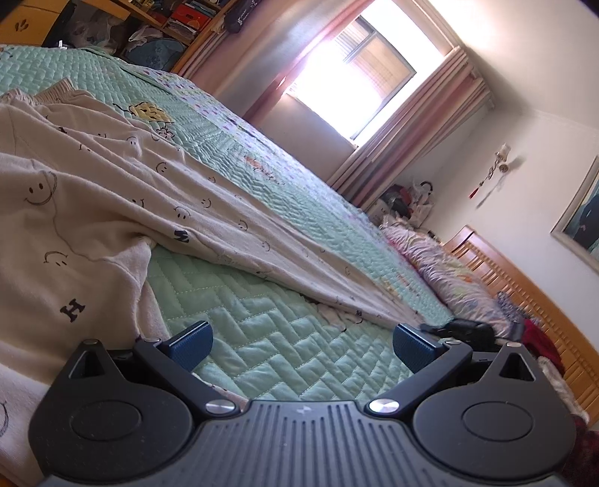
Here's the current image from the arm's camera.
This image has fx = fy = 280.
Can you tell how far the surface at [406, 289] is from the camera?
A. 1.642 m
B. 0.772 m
B. 0.772 m
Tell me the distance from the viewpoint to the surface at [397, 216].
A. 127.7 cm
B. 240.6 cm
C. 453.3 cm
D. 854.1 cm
B. 240.6 cm
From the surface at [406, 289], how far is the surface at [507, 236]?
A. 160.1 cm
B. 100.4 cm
A. 160.1 cm
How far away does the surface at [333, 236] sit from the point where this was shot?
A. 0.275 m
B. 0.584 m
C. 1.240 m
B. 0.584 m
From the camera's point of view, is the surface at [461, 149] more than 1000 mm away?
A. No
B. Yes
B. Yes
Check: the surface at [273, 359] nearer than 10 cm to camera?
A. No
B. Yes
A. No
